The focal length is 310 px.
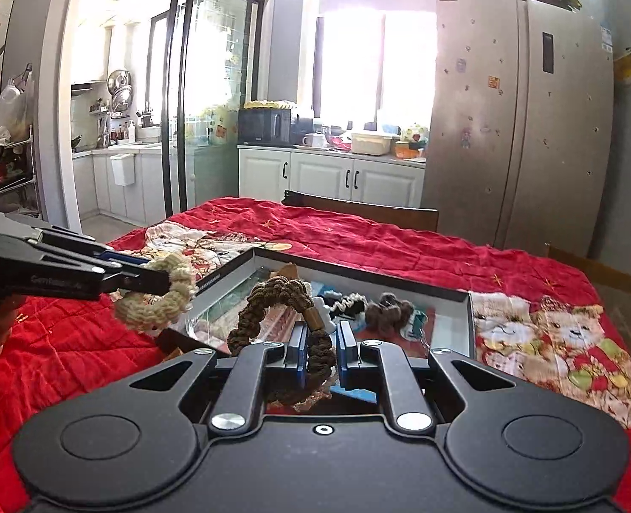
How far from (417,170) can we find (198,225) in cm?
144.6

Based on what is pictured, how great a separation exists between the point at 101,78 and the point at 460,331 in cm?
447.8

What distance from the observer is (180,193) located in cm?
197.2

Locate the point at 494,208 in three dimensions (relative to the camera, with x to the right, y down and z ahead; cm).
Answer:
(83.3, -21.9, 129.3)

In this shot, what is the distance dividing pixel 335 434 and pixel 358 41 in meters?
2.620

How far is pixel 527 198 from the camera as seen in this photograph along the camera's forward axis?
3.950 ft

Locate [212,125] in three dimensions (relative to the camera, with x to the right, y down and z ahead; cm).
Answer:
(-76.7, -96.1, 211.1)

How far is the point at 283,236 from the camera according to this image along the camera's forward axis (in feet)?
2.063

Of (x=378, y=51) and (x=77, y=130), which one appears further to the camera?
(x=77, y=130)

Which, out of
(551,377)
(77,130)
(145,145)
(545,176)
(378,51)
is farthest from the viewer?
(77,130)

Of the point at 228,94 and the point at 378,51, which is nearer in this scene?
the point at 378,51

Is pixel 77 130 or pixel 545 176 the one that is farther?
pixel 77 130

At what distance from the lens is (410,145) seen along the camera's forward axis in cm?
186.7

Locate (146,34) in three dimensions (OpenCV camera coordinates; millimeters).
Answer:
(-2156, -2788, 2830)

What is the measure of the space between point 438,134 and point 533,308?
1130 mm

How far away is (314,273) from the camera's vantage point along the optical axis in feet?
1.485

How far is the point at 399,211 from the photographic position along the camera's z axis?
85.2 cm

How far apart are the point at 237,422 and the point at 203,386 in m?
0.024

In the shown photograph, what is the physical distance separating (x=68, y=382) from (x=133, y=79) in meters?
4.272

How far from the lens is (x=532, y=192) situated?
46.53 inches

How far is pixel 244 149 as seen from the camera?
2.219 metres

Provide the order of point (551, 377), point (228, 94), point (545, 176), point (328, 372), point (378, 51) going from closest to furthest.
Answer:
point (328, 372) → point (551, 377) → point (545, 176) → point (378, 51) → point (228, 94)

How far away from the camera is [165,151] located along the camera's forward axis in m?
1.793
